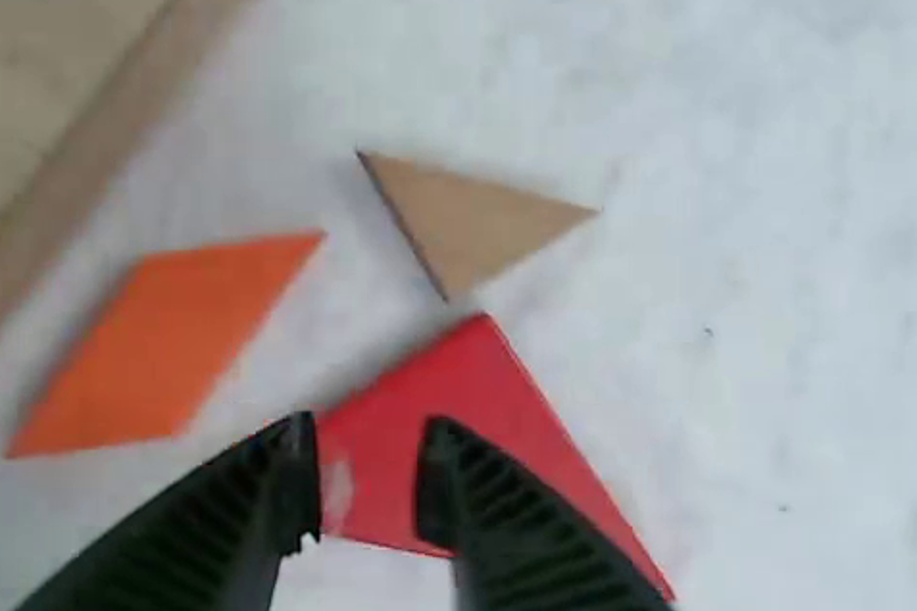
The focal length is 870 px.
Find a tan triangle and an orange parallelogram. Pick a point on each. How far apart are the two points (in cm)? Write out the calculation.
Tan triangle: at (471, 221), depth ≈ 18.3 cm
Orange parallelogram: at (168, 341), depth ≈ 18.1 cm
Gap across the image ≈ 6.8 cm
Depth gap = 18.3 - 18.1 = 0.2 cm
Distance = √(gap across the image² + depth gap²) = √(6.8² + 0.2²) = 6.8 cm
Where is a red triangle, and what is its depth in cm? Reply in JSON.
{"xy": [510, 408], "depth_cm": 18.3}
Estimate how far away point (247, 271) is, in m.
0.181
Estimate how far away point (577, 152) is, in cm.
18.9
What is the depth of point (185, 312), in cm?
18.0
